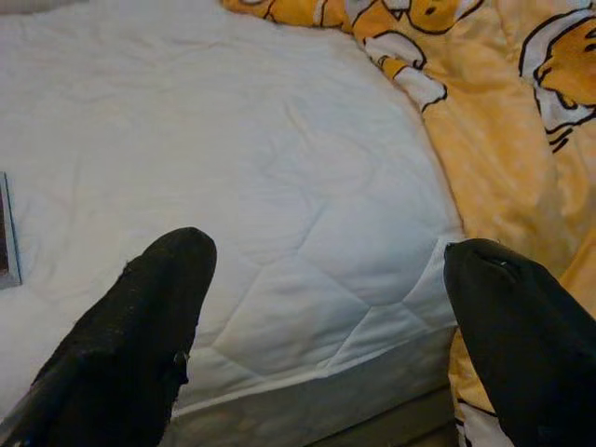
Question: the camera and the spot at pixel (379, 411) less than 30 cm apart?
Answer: No.

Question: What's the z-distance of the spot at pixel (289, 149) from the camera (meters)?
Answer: 0.488 m.

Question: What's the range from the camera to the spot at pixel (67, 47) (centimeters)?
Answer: 81.2 cm.

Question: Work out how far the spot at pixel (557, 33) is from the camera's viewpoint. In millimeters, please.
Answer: 497 mm.

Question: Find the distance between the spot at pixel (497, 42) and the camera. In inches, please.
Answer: 20.1 in.

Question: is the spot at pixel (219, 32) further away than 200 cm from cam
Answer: No.

